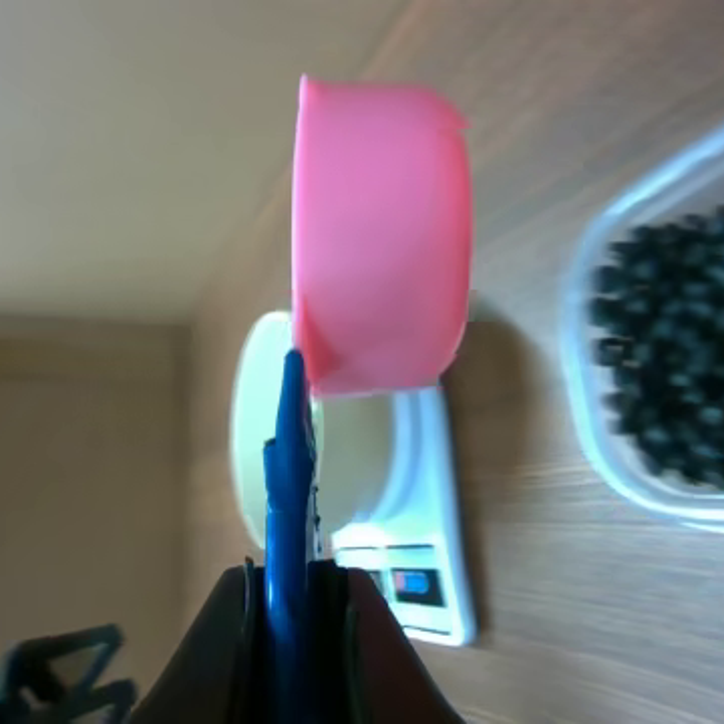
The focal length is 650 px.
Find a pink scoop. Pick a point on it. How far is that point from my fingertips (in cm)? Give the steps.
Where the fingertips would meet: at (299, 600), depth: about 9.5 cm
Pink scoop: at (381, 220), depth: about 12.6 cm
Ahead = object depth - fingertip depth = 12.6 - 9.5 = 3.1 cm
Right of the fingertips: about 1.6 cm
Down from the fingertips: about -6.2 cm
Distance = sqrt(ahead^2 + right^2 + down^2) = sqrt(3.1^2 + 1.6^2 + (-6.2)^2) = 7.1 cm
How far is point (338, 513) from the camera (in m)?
0.415
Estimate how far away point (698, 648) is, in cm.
27.0
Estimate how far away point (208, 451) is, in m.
1.023
